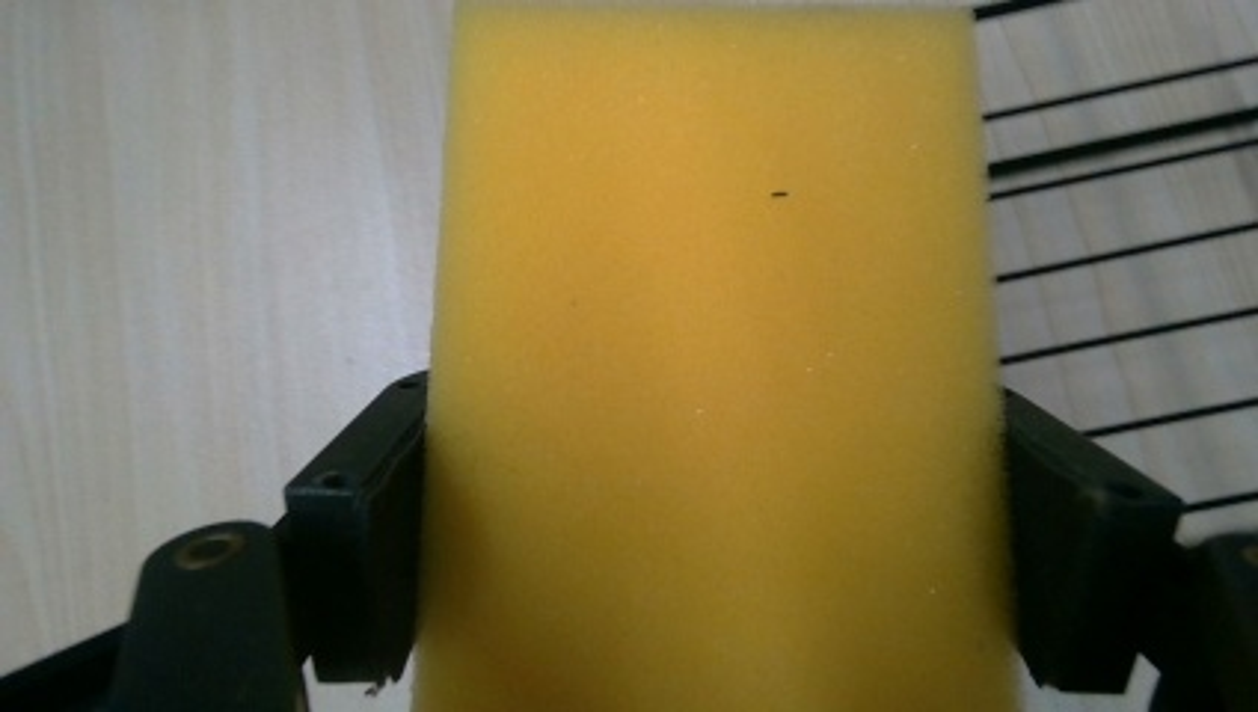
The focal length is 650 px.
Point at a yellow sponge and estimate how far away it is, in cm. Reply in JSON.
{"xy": [713, 357], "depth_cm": 7.4}
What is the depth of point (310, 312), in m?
0.18
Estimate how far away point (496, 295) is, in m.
0.08
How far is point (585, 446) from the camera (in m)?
0.07
